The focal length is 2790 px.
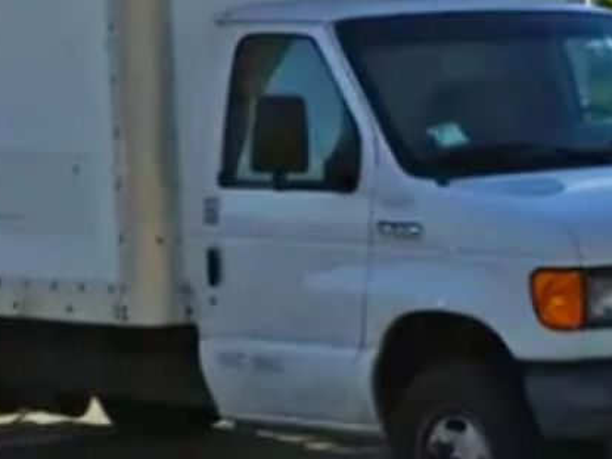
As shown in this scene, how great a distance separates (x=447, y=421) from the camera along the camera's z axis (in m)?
10.4

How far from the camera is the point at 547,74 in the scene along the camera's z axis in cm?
1112

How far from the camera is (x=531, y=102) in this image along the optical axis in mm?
10970

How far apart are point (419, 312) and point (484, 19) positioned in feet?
4.85

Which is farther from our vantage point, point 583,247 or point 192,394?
point 192,394

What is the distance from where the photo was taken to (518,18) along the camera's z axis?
37.2 feet

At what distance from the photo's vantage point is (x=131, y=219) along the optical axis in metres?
11.3

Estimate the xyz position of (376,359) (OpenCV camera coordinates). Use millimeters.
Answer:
(269, 494, 10649)

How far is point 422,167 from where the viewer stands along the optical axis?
10.5 m

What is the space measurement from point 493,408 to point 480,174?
0.91m

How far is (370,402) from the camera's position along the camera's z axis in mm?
10707

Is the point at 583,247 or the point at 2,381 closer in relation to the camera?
the point at 583,247

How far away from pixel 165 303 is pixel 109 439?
359 cm

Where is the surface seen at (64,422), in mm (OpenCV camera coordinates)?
(-1350, 1078, 15570)

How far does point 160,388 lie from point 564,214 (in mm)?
2623

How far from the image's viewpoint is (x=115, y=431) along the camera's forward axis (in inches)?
592

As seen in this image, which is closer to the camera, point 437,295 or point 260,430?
point 437,295

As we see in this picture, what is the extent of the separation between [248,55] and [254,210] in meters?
0.65

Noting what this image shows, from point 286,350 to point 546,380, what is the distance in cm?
141

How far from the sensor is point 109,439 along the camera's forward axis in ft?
48.7

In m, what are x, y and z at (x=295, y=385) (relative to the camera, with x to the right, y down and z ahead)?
(-0.04, 0.62, 11.00)
